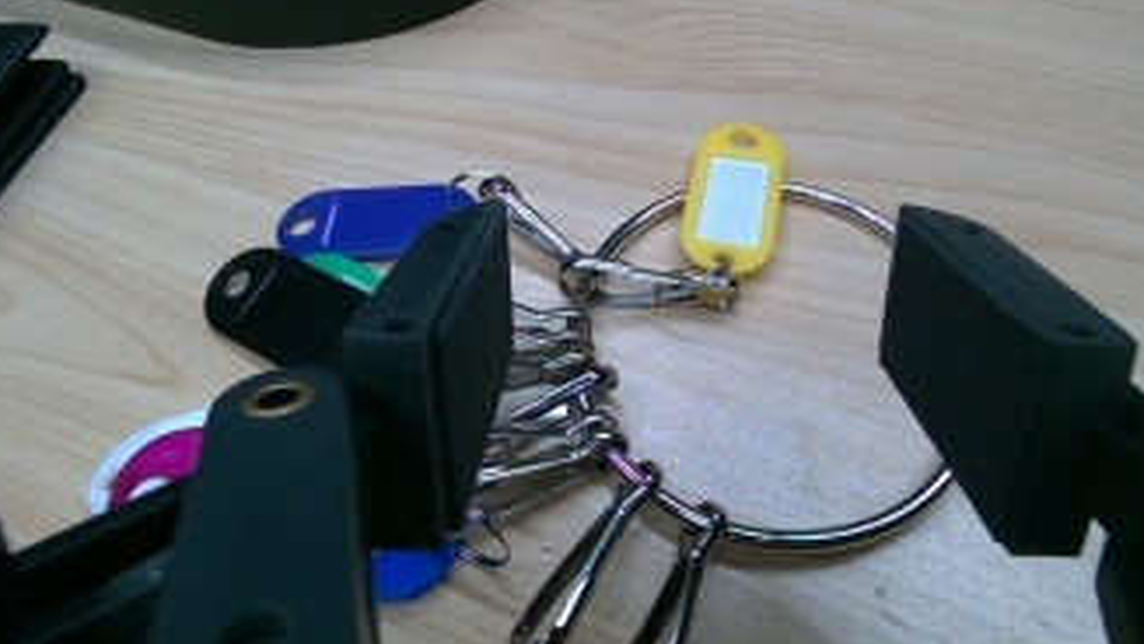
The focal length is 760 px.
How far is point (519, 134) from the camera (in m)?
0.202
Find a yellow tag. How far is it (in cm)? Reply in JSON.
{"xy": [732, 208], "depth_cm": 17.5}
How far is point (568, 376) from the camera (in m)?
0.150
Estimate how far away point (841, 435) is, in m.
0.147
